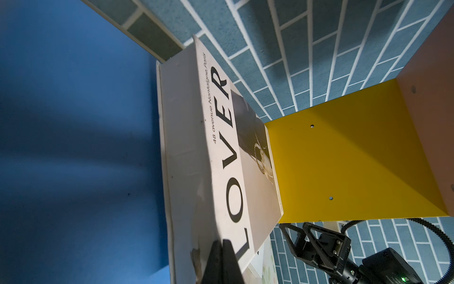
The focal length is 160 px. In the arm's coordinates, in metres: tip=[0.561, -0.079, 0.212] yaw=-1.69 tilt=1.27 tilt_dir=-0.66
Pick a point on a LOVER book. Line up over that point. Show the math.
LOVER book: pixel (221, 147)
Spot straight below the gripper: (200, 247)
Error right in the picture ~ 0.001 m
Error up in the picture ~ 0.064 m
Picture right, in the arm's axes = (cos(yaw), sin(yaw)) = (cos(-1.69), sin(-1.69)) = (-0.119, -0.993)
Picture up, in the arm's axes = (-sin(yaw), cos(yaw)) = (0.993, -0.119)
Move = error right * picture right + error up * picture up = 0.001 * (-0.119, -0.993) + 0.064 * (0.993, -0.119) = (0.063, -0.009) m
Goal = tip + move = (0.561, -0.079) + (0.063, -0.009) = (0.624, -0.088) m
Length of the move = sqrt(0.063**2 + (-0.009)**2) = 0.064 m
Lined up before the move (within 0.02 m)? 0.064 >= 0.02, so no
